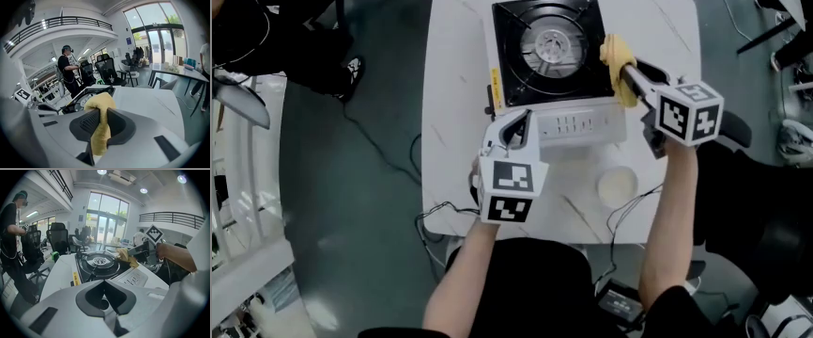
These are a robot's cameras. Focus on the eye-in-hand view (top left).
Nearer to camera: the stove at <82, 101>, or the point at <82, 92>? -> The stove at <82, 101> is nearer.
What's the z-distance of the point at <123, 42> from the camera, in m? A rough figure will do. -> Approximately 2.71 meters.
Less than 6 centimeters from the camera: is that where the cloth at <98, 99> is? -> no
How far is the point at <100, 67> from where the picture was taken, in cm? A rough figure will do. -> Roughly 125 centimeters.
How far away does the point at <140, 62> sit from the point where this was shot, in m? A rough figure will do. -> Around 2.55 meters.
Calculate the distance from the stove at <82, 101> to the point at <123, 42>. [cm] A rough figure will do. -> Approximately 409 centimeters.
